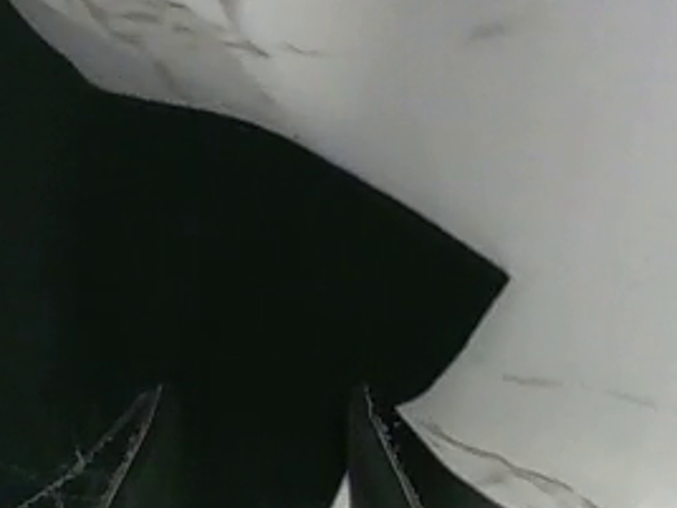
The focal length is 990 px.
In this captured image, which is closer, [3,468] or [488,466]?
[488,466]

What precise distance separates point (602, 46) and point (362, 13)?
3.2 centimetres

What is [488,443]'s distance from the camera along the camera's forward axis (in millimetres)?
148

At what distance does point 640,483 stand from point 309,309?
0.054 metres

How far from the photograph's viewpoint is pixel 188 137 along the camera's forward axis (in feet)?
0.480

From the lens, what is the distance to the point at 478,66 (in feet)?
0.440

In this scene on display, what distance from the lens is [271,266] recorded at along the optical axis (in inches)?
5.84

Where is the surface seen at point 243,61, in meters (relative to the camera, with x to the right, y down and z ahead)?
(-0.014, -0.027, 0.142)

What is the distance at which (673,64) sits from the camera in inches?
5.04

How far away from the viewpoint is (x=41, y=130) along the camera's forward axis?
152 millimetres

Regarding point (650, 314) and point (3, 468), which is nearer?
point (650, 314)

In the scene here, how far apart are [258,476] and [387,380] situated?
0.028 meters

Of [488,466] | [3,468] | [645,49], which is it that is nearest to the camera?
[645,49]

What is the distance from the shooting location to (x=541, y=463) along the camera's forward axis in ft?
0.480

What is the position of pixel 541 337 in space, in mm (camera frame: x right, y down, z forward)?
(29, 12, 141)

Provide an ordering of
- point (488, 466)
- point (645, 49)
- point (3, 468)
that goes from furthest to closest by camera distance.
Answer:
1. point (3, 468)
2. point (488, 466)
3. point (645, 49)

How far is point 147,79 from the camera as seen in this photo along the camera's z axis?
14.7 cm

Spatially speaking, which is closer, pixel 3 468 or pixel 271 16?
pixel 271 16

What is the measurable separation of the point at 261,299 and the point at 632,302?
0.175ft

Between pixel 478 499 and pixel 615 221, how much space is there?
5.0cm

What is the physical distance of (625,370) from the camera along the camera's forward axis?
140 millimetres

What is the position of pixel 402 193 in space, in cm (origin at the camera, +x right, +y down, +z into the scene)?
(0.9, -0.9, 14.1)
